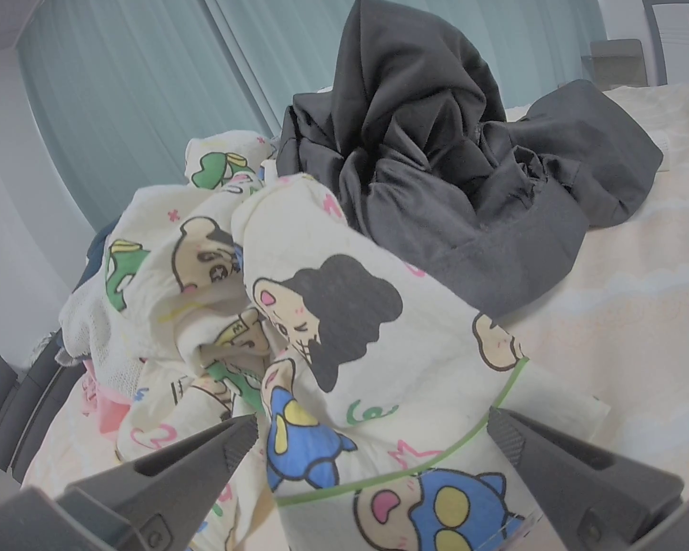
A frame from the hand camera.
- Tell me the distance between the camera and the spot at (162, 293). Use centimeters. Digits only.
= 8.1
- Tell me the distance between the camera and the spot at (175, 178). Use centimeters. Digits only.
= 121.0
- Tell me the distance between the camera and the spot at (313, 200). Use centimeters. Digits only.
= 9.1
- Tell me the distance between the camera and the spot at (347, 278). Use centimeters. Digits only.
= 8.2
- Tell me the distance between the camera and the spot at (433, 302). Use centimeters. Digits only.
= 7.8
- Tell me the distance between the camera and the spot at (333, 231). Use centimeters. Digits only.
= 8.5
